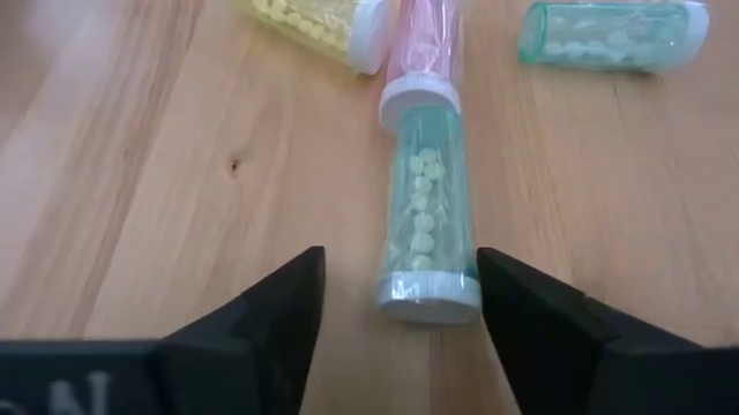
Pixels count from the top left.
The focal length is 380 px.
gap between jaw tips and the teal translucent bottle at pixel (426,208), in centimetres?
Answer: 2.0
